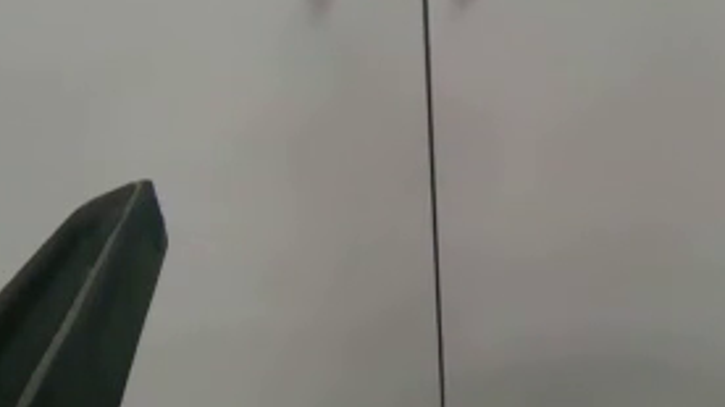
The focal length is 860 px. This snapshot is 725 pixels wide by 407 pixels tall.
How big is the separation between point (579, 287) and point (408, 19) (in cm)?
24.8

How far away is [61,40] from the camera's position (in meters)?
0.506

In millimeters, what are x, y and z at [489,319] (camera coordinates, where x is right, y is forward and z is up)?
(96, 644, -89)

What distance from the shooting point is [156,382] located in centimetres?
69.3

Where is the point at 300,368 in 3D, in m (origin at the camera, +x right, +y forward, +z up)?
(-0.049, 0.683, -0.133)

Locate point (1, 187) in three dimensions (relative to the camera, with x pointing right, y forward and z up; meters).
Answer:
(-0.234, 0.574, 0.009)

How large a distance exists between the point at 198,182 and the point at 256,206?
0.041 meters

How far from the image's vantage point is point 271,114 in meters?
0.532

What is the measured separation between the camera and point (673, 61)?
499mm

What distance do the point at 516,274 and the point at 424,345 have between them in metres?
0.100

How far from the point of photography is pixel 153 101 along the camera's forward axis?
52.9cm

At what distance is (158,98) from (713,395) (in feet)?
1.638

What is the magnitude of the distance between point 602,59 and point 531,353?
10.36 inches

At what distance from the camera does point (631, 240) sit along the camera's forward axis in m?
0.589

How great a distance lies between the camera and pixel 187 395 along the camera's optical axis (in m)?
0.706

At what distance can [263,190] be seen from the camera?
569mm

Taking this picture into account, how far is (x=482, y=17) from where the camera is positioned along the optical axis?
1.594ft

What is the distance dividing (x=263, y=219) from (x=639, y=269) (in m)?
0.268
